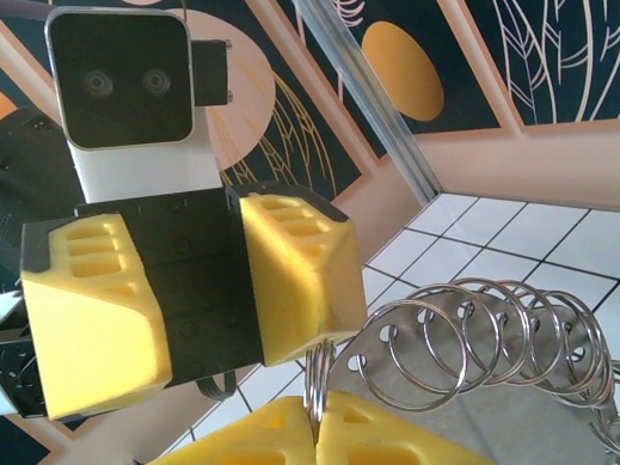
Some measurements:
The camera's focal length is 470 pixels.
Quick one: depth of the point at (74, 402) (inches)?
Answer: 3.8 inches
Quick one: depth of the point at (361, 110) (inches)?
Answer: 33.8 inches
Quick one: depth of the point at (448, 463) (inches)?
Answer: 2.5 inches
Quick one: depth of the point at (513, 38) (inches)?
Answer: 21.8 inches
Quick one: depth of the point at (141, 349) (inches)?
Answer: 3.5 inches
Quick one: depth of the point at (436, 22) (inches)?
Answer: 24.8 inches
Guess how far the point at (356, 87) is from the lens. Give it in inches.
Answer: 32.9 inches
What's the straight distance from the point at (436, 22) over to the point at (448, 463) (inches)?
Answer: 26.0 inches
